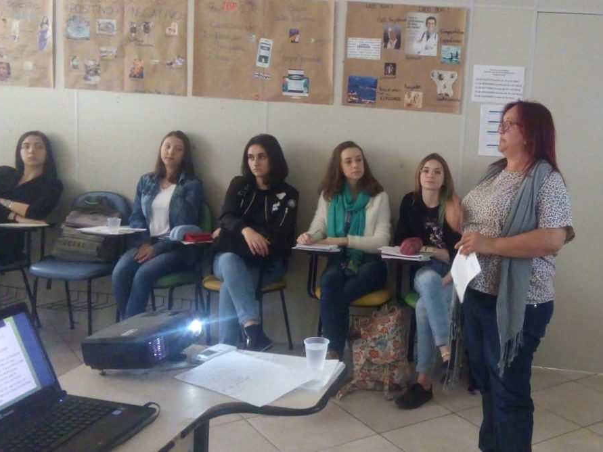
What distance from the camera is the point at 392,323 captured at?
118 inches

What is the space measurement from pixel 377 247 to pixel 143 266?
4.50 feet

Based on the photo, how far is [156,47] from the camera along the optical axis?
3711 mm

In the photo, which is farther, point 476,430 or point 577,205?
point 577,205

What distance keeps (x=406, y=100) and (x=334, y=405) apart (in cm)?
186

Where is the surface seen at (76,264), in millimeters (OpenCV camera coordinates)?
(-1379, 238, 3534)

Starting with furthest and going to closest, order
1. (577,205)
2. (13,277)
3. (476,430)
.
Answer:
(13,277)
(577,205)
(476,430)

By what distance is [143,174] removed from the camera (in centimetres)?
381

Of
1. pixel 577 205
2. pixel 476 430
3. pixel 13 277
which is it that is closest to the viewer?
pixel 476 430

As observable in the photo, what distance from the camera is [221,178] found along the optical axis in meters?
3.77

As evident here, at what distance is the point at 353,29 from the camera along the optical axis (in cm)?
353

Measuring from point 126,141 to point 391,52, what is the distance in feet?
5.92

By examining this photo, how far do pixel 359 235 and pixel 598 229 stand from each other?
1.40 meters

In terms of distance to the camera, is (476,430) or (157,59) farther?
(157,59)

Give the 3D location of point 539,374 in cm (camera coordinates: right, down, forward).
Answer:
(141, 88, 341)

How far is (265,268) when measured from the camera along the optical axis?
341 centimetres

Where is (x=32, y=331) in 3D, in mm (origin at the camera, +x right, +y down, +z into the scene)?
(-596, 233, 1281)

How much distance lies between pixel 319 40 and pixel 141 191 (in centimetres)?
148

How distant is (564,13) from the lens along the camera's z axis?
3323 millimetres

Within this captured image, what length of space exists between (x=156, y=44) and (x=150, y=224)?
1154mm

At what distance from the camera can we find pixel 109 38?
3748mm

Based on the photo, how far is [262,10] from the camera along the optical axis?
3595 mm

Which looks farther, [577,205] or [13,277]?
[13,277]
